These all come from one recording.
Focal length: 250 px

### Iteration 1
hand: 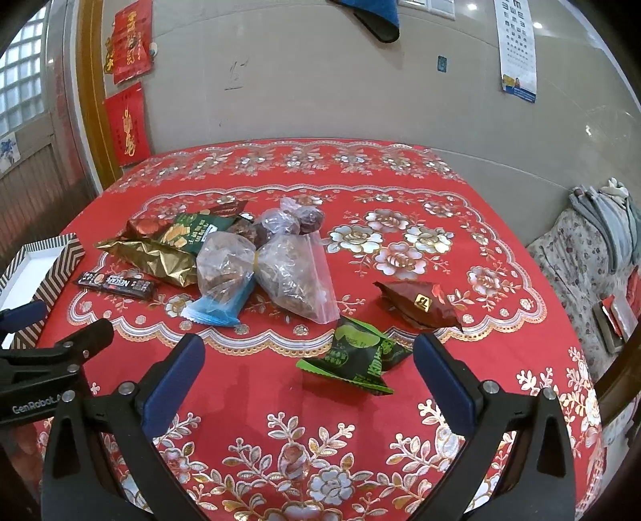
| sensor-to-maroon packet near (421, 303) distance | 16.3cm. |

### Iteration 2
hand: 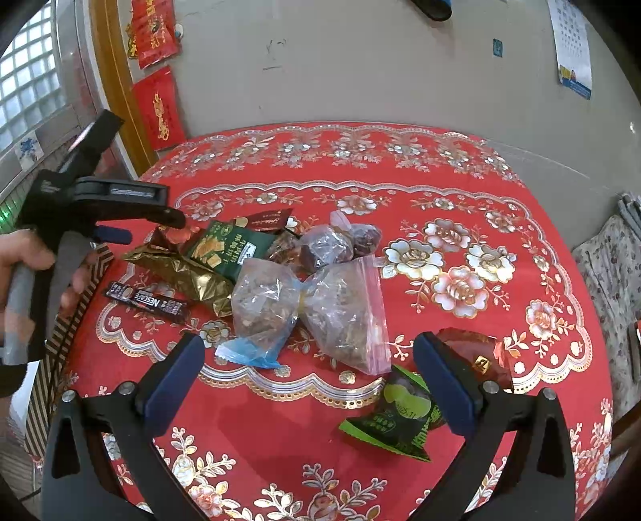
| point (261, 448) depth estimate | 13.2cm. |
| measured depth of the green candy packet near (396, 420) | 11.3cm. |
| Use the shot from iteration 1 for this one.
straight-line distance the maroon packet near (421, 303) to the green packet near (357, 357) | 6.3cm. |
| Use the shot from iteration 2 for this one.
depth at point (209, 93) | 51.1cm. |

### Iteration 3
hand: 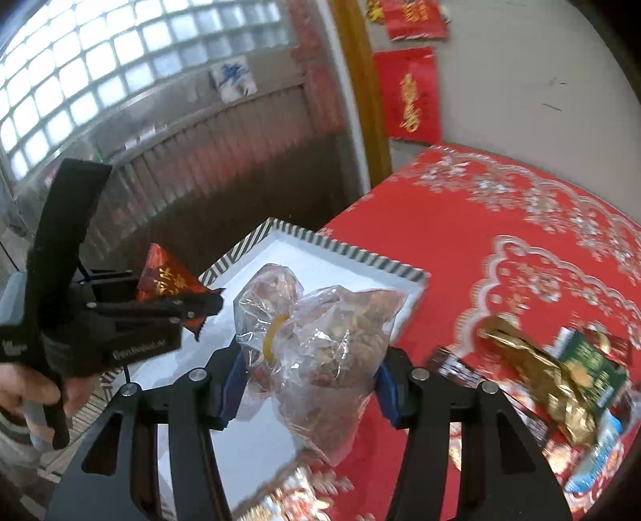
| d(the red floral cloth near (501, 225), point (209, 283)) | 40.4cm. |
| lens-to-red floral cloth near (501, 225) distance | 26.3cm. |
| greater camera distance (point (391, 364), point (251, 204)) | Point (251, 204). |

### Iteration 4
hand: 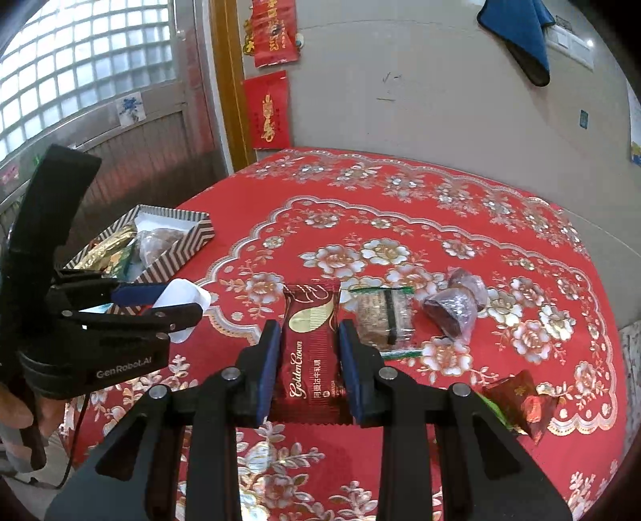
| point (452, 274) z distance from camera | 21.9cm. |
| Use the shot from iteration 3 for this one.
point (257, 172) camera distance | 48.4cm. |
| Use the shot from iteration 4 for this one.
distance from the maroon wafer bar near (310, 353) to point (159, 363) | 7.8cm. |
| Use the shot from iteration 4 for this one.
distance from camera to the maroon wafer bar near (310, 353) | 10.0cm. |
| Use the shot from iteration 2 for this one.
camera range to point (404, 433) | 10.8cm. |
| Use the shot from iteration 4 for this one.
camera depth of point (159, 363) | 10.3cm. |
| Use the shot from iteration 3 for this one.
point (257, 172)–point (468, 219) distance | 40.2cm. |
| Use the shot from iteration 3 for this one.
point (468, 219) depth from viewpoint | 29.0cm. |
